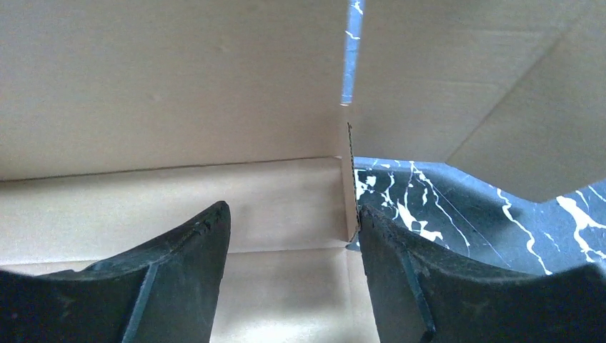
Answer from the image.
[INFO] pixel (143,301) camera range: 0.07 m
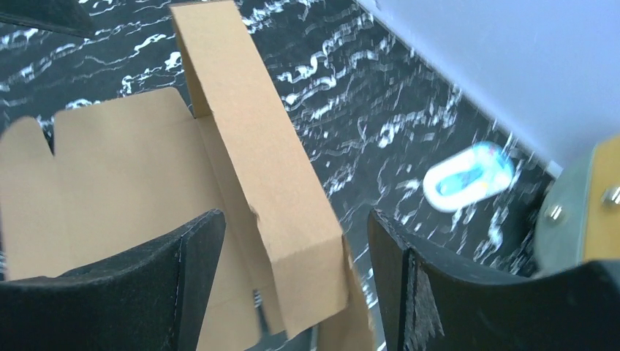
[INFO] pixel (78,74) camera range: 0.45 m
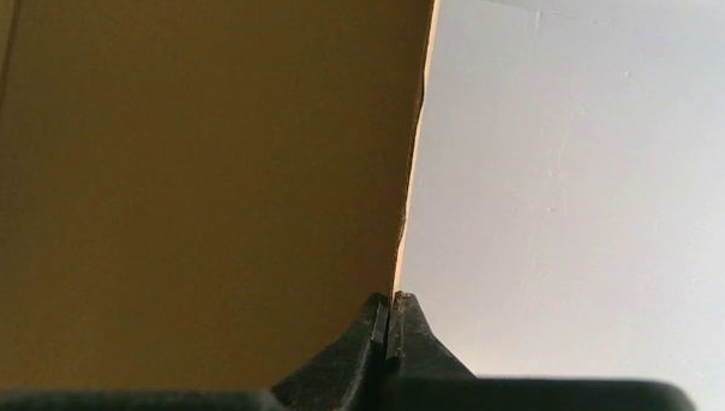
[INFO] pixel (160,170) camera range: 0.22 m
